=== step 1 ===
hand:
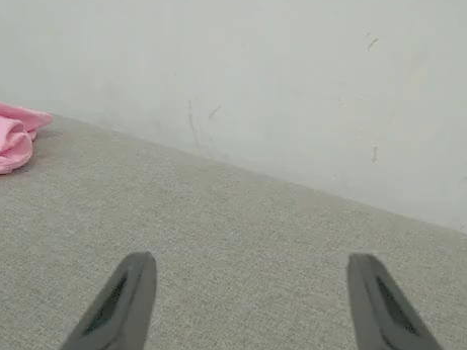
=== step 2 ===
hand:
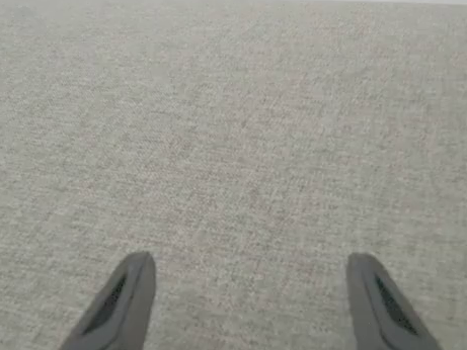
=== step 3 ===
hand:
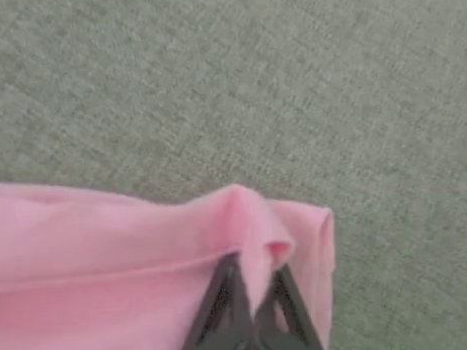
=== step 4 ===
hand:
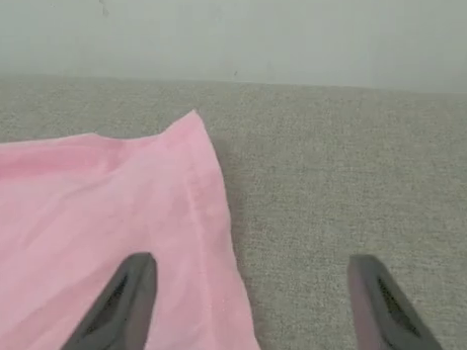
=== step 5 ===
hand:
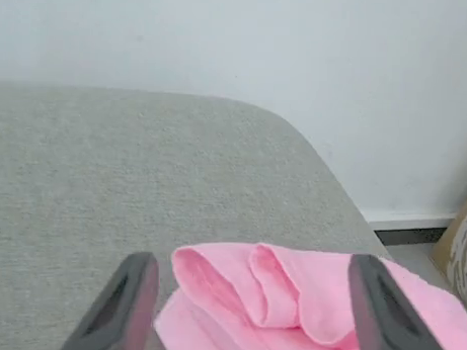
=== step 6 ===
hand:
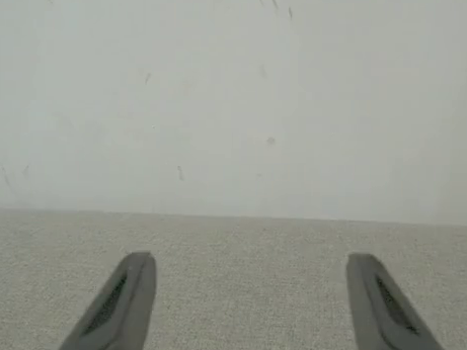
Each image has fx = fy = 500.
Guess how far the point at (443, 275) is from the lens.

I'd say 385 millimeters.

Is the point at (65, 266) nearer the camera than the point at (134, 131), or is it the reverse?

The point at (65, 266) sits closer.

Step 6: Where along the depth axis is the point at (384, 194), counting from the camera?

About 636 millimeters.

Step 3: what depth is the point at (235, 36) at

Roughly 123 millimeters.

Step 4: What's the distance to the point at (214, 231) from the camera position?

211 millimeters from the camera.

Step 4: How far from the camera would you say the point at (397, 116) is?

Looks like 313 millimeters.

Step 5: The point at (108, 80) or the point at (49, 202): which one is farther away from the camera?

My answer is the point at (108, 80).

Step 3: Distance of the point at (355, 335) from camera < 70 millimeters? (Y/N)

N.

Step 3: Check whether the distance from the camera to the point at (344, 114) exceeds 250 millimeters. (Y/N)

N.

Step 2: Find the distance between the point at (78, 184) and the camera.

Estimated at 150 millimeters.

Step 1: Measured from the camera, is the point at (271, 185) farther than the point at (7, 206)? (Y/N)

Y.

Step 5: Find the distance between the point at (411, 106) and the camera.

That's 726 millimeters.

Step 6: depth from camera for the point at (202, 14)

About 593 millimeters from the camera.

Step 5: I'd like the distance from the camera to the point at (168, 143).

379 millimeters from the camera.

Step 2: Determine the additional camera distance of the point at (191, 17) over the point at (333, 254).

Looks like 145 millimeters.

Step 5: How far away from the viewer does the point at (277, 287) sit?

About 204 millimeters from the camera.

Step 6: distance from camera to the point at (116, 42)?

Depth: 626 millimeters.

